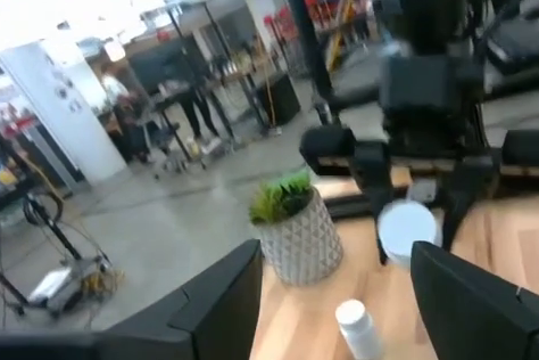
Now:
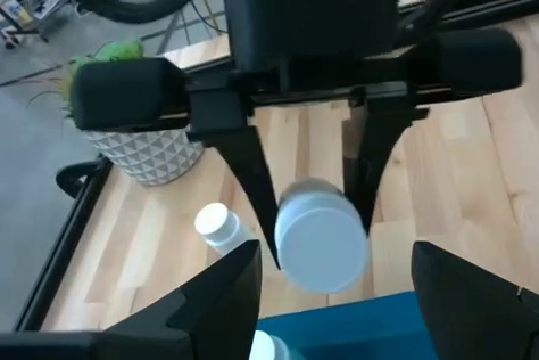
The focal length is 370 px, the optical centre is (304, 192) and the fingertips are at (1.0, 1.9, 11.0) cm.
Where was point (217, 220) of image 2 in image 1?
[356, 314]
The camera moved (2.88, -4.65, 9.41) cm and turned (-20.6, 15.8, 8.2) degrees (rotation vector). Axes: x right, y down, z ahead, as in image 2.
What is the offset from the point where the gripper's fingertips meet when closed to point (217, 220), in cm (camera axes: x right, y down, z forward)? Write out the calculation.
Match in image 1: (356, 314)
Lens distortion: small
Corrected for the turn = (356, 314) rotated by (20.6, -15.8, -8.2) degrees = (259, 175)
Parallax in y = 175 − 220 = -45 px
Pixels from centre = 175 − 192 = -17 px
Depth = (focal length × move down − pixels from centre × move ahead) / parallax = (370 × (-4.65) − (-17) × 9.41) / (-45) = (-1720.5 − (-159.97)) / (-45) = -1560.53 / (-45) = 34.7 cm
Right of the camera = (x − centre x) × depth / focal length = (217 − 304) × 34.7 / 370 = -8.2 cm
Down from the camera = (y − centre y) × depth / focal length = (220 − 192) × 34.7 / 370 = 2.6 cm
Offset = (right, down, depth) − fingertips = (-8.2, 2.6, 34.7) − (1.0, 1.9, 11.0) = (-9.2, 0.7, 23.7) cm
Between the fingers? no
